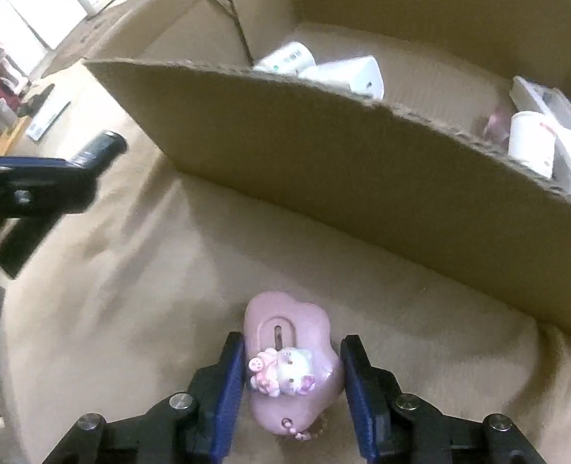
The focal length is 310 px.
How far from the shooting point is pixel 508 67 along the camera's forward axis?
174mm

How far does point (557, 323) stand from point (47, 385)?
1.022 ft

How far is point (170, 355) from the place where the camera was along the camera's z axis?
0.145 meters

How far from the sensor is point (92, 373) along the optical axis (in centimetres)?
14.7

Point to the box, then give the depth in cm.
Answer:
(399, 196), 10.0 cm

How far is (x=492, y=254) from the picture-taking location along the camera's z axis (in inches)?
3.84

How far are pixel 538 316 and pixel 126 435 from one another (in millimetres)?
180

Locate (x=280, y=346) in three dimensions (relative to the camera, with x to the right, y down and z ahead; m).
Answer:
(-0.002, 0.041, 0.106)

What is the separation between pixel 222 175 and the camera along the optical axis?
165mm

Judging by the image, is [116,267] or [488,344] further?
[116,267]

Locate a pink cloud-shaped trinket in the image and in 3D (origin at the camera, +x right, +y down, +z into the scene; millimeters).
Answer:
(290, 359), at (2, 41, 96)

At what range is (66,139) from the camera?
3.389ft

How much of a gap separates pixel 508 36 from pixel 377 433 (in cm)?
25.5

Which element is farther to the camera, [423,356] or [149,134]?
[149,134]

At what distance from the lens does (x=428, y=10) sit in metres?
0.173

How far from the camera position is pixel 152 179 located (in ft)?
0.623

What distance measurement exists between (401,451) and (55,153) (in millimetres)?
1428

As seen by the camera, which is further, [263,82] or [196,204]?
[196,204]

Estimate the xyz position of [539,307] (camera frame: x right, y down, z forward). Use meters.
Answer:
(0.119, 0.032, 0.108)
